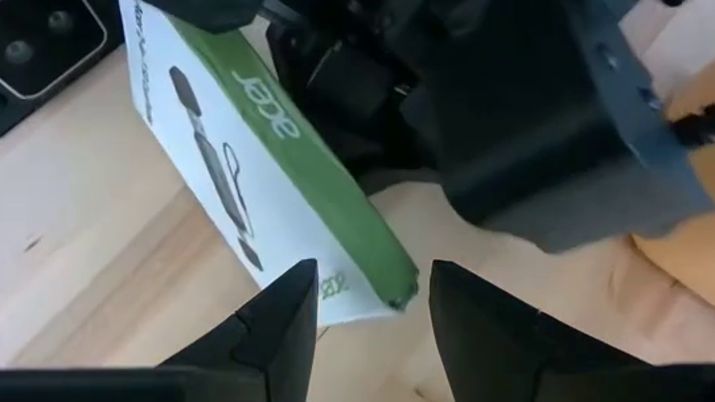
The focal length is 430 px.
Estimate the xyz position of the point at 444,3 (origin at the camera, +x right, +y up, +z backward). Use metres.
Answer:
(0.021, 0.048, -0.107)

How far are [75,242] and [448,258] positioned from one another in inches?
6.16

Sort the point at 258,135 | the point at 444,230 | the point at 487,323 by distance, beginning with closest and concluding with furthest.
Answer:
the point at 487,323 < the point at 258,135 < the point at 444,230

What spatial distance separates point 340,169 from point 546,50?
0.051m

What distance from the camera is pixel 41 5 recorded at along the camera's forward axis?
0.144 metres

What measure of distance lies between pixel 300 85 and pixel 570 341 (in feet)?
0.316

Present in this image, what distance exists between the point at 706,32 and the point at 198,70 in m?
0.298

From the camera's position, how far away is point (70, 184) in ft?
0.558

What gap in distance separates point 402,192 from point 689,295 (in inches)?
6.14

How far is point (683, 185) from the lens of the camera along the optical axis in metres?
0.087

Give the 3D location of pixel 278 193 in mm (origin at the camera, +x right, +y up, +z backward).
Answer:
(-20, 2, -109)

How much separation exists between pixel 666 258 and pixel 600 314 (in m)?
0.045

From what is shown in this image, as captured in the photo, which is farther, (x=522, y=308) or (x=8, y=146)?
(x=8, y=146)

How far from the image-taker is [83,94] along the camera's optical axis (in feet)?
0.587

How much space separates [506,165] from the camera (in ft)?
0.289

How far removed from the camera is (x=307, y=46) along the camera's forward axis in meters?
0.124

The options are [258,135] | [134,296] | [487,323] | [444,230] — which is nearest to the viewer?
[487,323]

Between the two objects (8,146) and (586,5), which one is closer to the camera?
(586,5)

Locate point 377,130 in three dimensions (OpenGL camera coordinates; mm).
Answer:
(6, 22, -137)

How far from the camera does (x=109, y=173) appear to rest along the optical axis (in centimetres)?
17.4

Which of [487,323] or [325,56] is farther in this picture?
[325,56]

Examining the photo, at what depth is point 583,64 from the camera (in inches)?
3.20

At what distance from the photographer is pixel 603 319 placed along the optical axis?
0.207 metres
